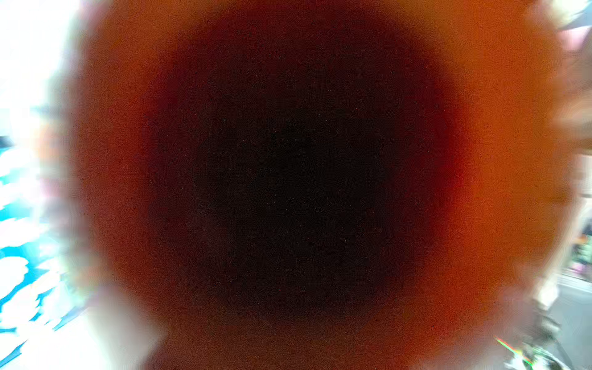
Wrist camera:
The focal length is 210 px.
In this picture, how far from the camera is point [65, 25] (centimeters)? About 6.5 cm
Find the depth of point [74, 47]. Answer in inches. About 2.5 in
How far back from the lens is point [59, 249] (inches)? About 2.3 in
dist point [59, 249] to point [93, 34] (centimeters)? About 6.1 cm
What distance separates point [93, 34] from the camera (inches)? About 2.5 in
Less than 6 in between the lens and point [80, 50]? Yes
